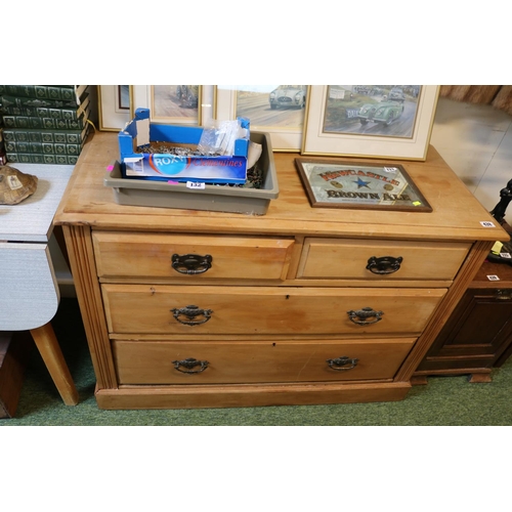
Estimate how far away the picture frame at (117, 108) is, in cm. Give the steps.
Endpoints: (115, 84), (115, 132)
Physical size ≈ 15.0 cm
Size in pixels = 132 - 84 = 48 px
Focal length ≈ 430 px
Depth = focal length · physical size / size in pixels = 430 · 15.0 / 48 = 134.4 cm
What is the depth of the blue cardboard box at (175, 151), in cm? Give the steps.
Endpoints: (118, 141), (248, 151)
Physical size ≈ 33.3 cm
Size in pixels = √((248 - 118)² + (151 - 141)²) = 130 px
Depth = focal length · physical size / size in pixels = 430 · 33.3 / 130 = 110.1 cm
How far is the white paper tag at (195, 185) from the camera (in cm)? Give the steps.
Endpoints: (186, 184), (205, 186)
Physical size ≈ 4.8 cm
Size in pixels = √((205 - 186)² + (186 - 184)²) = 19 px
Depth = focal length · physical size / size in pixels = 430 · 4.8 / 19 = 108.6 cm
